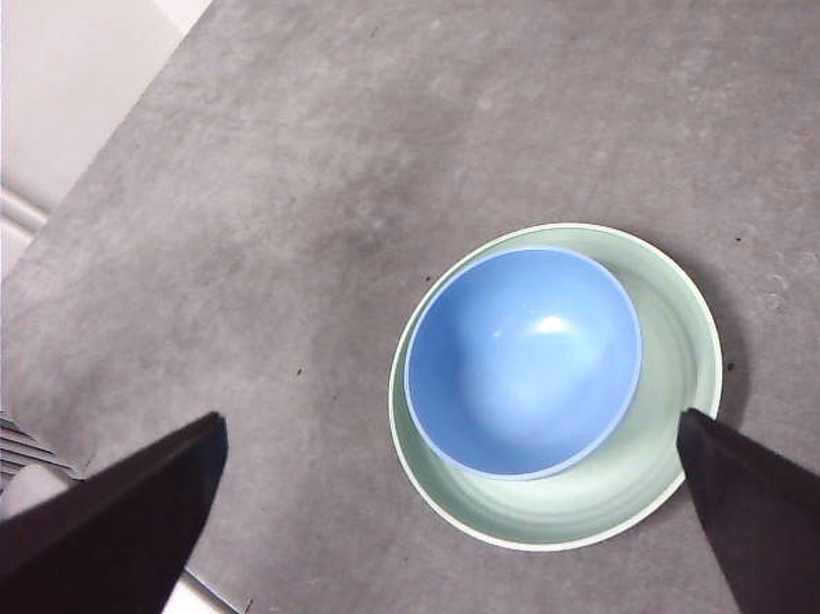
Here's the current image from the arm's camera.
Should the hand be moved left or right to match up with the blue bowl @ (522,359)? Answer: right
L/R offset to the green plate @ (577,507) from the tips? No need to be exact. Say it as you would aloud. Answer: right by seven centimetres
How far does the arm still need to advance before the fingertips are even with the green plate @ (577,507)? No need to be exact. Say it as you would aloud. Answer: seventeen centimetres
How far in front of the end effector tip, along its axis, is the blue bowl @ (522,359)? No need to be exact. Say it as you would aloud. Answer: twenty-four centimetres
